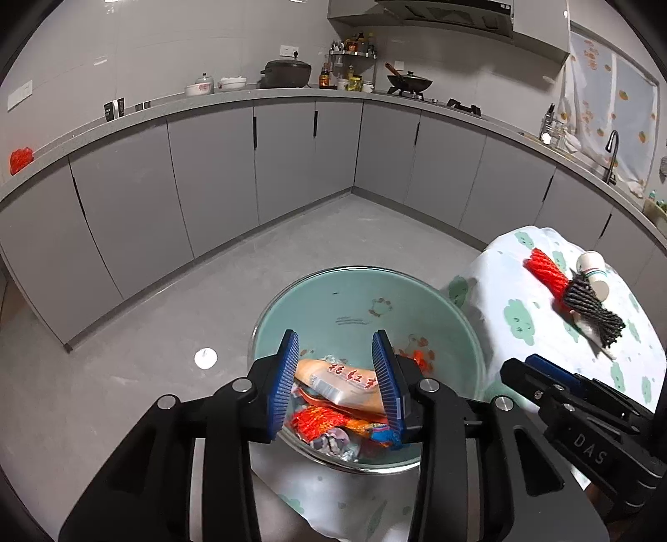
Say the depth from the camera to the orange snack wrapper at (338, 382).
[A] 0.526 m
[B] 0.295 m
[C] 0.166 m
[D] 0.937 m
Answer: [B] 0.295 m
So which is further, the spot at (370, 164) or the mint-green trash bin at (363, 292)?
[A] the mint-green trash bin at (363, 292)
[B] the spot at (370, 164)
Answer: [B] the spot at (370, 164)
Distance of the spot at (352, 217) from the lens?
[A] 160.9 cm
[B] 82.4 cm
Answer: [A] 160.9 cm
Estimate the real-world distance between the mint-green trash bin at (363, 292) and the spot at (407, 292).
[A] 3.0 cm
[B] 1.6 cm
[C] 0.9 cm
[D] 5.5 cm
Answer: [D] 5.5 cm
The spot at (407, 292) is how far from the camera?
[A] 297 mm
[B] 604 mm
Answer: [A] 297 mm
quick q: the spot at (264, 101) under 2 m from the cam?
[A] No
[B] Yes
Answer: [B] Yes
